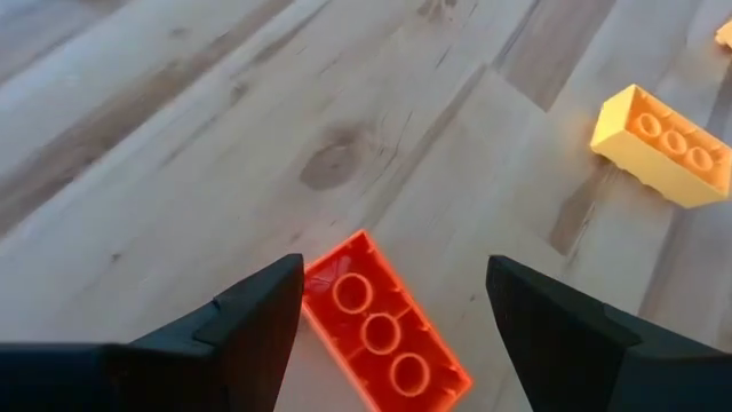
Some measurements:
How far is the red block at (384, 335) from where the picture was taken? (Unit: centimeters)
Answer: 12.1
Need depth of point (461, 340) from the camera. (Unit: centimeters)
Answer: 14.7
Please determine how far apart the red block at (384, 335) and point (566, 82) are. (Unit: centimeters)
Answer: 17.3
